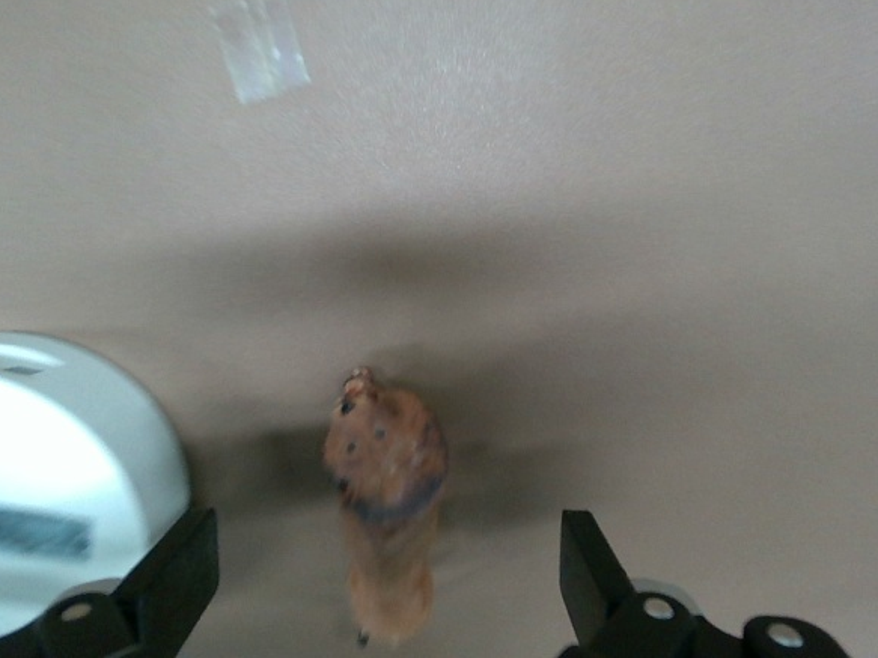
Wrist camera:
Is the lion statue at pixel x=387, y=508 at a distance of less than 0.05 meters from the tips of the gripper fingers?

Yep

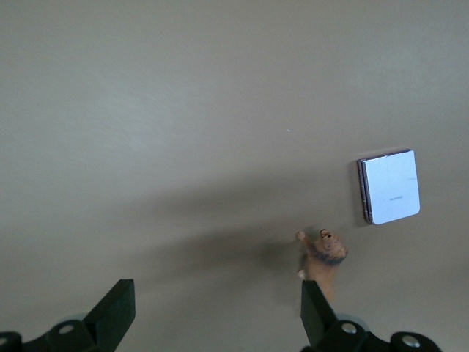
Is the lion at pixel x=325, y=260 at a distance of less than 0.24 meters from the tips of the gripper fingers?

Yep

